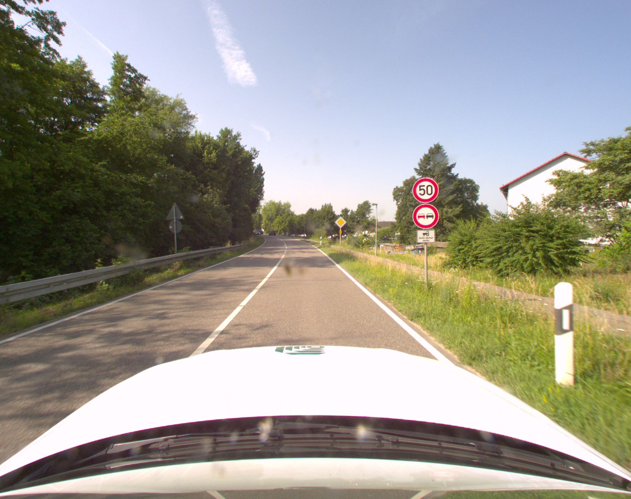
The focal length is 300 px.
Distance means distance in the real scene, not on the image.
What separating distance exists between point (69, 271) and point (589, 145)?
955 inches

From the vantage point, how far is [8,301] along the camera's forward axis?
4.92 metres

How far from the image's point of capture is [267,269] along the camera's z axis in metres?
13.3

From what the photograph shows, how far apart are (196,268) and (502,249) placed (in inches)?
482

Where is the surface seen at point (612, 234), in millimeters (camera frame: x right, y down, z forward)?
(10806, -590, 11901)

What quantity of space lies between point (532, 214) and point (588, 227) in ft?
13.3

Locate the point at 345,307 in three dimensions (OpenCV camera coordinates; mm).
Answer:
(590, 1206, 6611)

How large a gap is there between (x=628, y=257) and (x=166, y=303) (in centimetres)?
1353

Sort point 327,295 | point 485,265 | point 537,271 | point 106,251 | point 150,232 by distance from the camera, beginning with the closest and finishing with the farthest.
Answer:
1. point 327,295
2. point 537,271
3. point 485,265
4. point 106,251
5. point 150,232

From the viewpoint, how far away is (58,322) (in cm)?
533

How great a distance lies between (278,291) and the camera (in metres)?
8.26

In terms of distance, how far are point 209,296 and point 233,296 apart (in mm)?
597

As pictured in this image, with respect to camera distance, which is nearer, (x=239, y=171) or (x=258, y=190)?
(x=239, y=171)

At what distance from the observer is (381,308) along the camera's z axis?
21.8 feet

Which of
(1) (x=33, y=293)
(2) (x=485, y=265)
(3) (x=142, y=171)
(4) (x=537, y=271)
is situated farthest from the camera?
(3) (x=142, y=171)

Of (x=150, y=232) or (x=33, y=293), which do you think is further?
(x=150, y=232)

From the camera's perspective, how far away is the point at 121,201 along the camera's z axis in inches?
666

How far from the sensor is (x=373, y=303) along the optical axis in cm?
735

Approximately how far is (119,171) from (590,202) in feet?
83.2

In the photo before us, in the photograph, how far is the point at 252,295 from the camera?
7.80m

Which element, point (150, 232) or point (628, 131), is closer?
point (628, 131)

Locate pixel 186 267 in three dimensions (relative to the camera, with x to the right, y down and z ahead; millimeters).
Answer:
(-5510, 767, 12567)

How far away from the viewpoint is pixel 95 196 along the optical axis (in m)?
15.6
